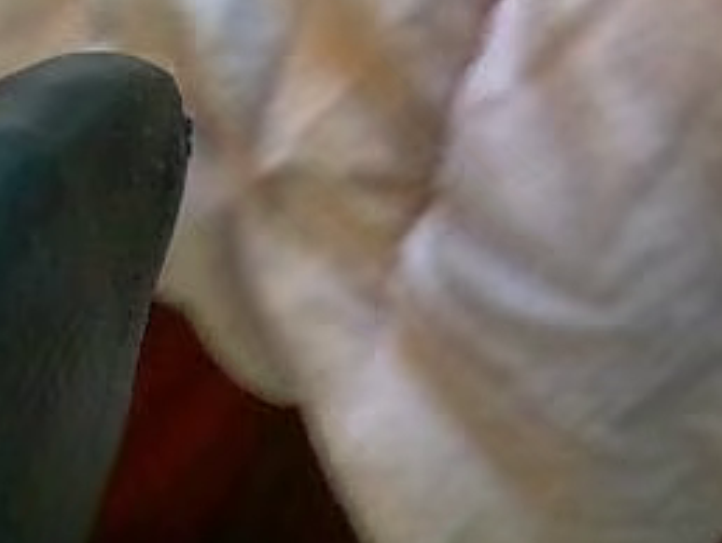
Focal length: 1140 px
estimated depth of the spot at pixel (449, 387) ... 0.117 metres
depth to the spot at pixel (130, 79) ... 0.095 metres
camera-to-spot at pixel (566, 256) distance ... 0.095 metres
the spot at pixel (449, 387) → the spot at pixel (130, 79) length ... 0.045 metres
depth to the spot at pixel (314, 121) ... 0.121 metres
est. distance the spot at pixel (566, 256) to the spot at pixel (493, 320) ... 0.014 metres
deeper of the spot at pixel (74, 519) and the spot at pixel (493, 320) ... the spot at pixel (493, 320)
